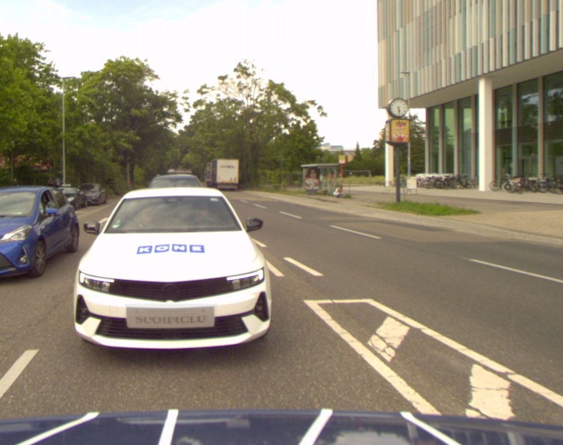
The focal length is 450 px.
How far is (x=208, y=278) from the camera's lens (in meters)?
3.82

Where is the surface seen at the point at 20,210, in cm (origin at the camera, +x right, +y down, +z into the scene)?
(-571, -22, 890)

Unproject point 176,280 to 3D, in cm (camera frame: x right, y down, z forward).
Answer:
(-90, 48, 371)

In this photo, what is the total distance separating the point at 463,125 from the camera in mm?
45832

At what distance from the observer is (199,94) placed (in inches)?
2162

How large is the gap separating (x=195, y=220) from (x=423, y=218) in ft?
51.2

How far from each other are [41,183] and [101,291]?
137 ft

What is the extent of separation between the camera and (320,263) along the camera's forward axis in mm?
9226

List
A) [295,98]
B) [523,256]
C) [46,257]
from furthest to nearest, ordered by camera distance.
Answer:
1. [295,98]
2. [523,256]
3. [46,257]

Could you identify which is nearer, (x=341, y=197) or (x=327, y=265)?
(x=327, y=265)

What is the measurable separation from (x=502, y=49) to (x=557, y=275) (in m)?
28.0

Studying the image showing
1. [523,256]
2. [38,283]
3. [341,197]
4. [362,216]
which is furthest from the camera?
[341,197]

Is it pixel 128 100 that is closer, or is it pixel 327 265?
pixel 327 265

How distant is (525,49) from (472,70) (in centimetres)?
476

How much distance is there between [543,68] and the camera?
33.6 meters

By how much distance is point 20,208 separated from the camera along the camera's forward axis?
346 inches

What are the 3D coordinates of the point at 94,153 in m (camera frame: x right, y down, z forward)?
(-13.25, -4.74, 29.54)

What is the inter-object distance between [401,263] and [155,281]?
264 inches

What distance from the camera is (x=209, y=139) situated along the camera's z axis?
237 ft

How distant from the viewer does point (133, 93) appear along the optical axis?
151 feet

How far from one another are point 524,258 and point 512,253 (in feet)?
2.13

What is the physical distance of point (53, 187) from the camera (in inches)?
1594

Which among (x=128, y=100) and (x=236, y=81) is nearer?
(x=128, y=100)
